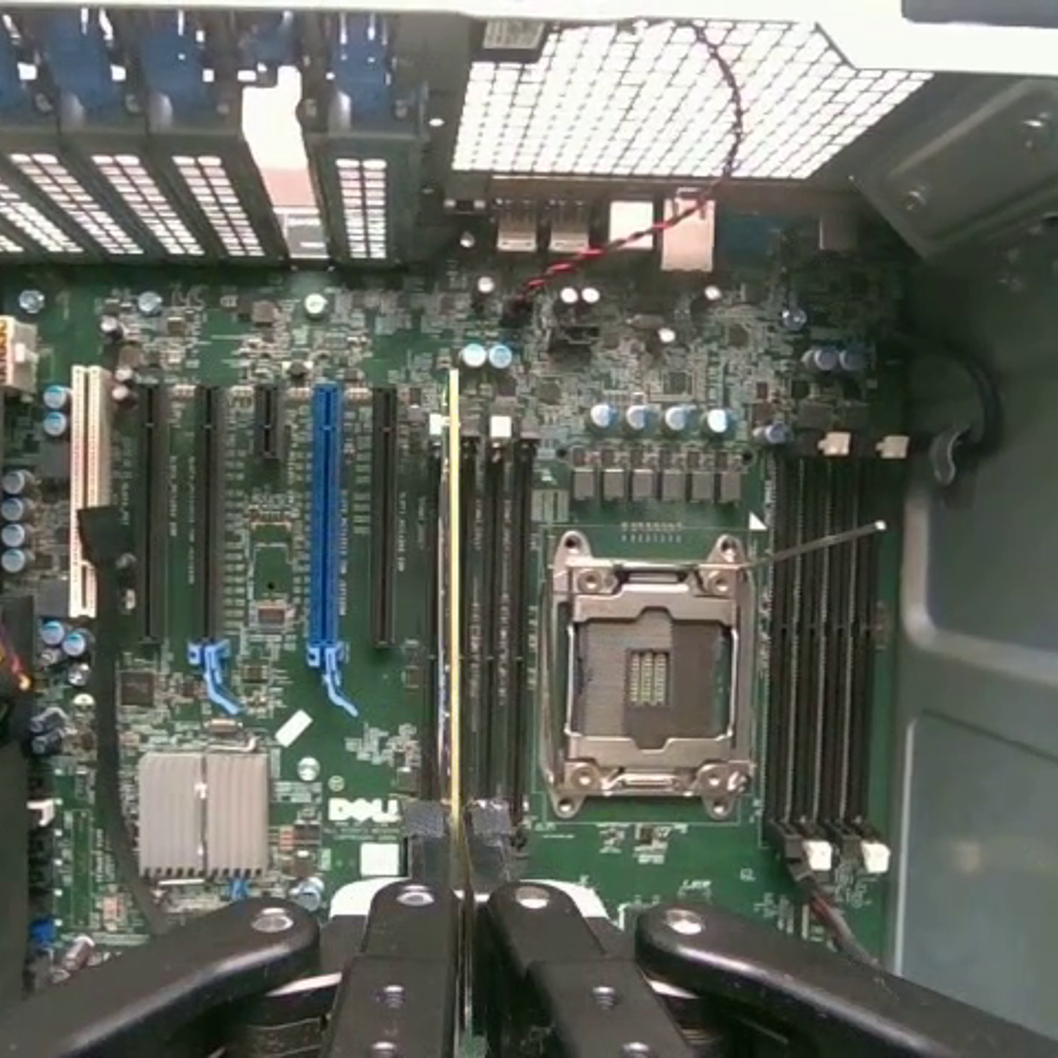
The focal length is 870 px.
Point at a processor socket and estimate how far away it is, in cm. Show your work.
Location: (649, 640)
Endpoints: (645, 795), (649, 562)
Apparent size = sqrt((649 - 645)**2 + (795 - 562)**2) = 233 px
Physical size ~ 8.3 cm
Distance from the camera = focal length * physical size / apparent size = 870 * 8.3 / 233 = 31.0 cm
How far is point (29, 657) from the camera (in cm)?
30.2
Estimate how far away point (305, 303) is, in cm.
30.6
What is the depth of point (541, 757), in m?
0.31
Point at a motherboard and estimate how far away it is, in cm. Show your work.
Location: (666, 710)
Endpoints: (9, 583), (893, 583)
Apparent size = 893 - 9 = 884 px
Physical size ~ 31.7 cm
Distance from the camera = focal length * physical size / apparent size = 870 * 31.7 / 884 = 31.2 cm
